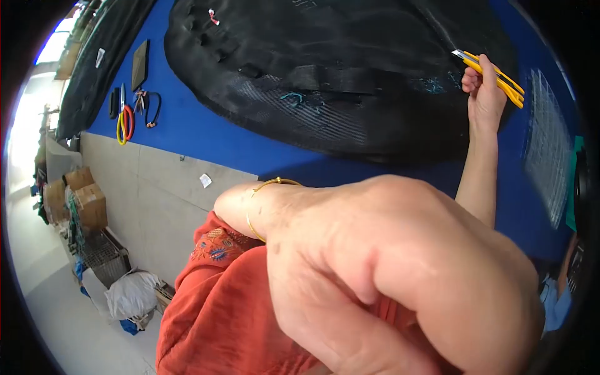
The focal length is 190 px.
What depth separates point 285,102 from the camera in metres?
0.267

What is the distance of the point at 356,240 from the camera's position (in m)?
0.067

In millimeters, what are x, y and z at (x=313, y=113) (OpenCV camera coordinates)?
(23, -124, 269)

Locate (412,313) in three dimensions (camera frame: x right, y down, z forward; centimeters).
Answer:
(6.0, 6.2, 7.3)

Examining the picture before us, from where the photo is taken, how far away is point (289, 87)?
256mm

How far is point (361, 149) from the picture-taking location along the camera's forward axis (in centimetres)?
27.7

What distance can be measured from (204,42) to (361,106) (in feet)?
1.051

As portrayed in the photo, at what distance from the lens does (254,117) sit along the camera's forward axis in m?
0.282

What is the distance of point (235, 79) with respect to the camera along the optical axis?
26.3 centimetres

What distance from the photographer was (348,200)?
66 millimetres

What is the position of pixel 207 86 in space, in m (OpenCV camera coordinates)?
(-0.158, -0.191, 0.268)

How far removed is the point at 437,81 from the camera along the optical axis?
209 millimetres

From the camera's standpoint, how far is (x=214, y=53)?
24.9cm
